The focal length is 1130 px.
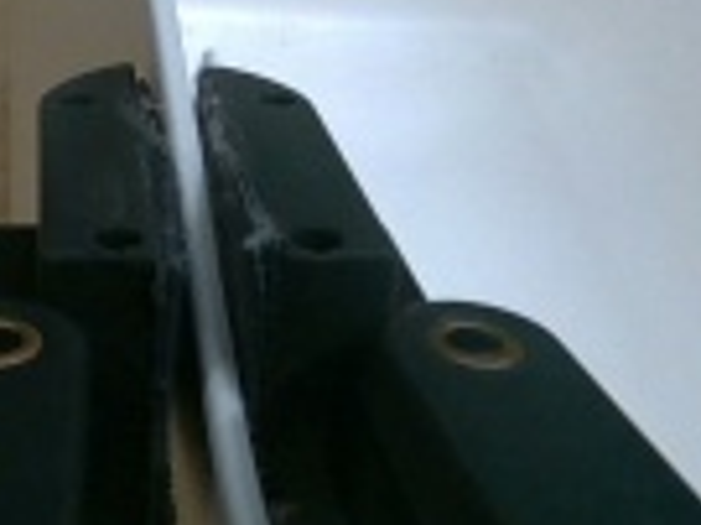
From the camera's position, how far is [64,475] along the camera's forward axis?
6.1 centimetres

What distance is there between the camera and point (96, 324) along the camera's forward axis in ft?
0.256

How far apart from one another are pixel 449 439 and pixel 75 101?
4.7 centimetres

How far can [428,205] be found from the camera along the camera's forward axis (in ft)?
0.942

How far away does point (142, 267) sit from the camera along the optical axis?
0.078m

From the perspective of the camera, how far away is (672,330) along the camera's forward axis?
11.19 inches

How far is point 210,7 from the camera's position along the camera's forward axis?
0.990 ft

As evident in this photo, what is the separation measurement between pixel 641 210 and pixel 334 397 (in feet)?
0.755

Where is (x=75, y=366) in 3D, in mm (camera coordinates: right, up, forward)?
(-17, -7, 69)

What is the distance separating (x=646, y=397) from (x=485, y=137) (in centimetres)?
7.4

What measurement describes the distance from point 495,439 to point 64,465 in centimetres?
2.4

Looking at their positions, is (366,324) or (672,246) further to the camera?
(672,246)

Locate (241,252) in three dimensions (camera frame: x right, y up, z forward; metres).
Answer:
(-0.008, 0.001, 0.082)

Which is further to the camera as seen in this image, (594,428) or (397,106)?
(397,106)

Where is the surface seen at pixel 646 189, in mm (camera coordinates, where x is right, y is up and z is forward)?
(70, 19, 303)

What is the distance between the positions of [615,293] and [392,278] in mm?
213

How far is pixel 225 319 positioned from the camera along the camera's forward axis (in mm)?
86

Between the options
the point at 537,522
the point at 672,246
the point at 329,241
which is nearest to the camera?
the point at 537,522

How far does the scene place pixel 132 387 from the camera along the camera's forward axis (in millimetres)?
80

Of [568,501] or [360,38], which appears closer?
[568,501]

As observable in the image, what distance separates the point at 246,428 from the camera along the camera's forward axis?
0.270 feet

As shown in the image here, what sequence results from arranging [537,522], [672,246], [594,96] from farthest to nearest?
[594,96] → [672,246] → [537,522]
